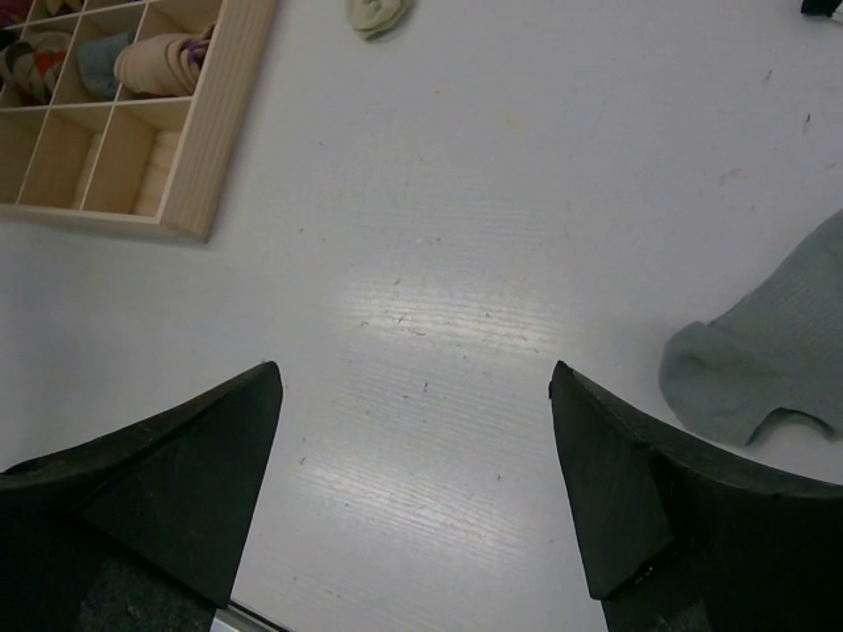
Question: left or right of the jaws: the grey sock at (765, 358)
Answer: right

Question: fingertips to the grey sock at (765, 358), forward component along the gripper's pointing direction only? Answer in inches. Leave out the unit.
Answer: 2.7

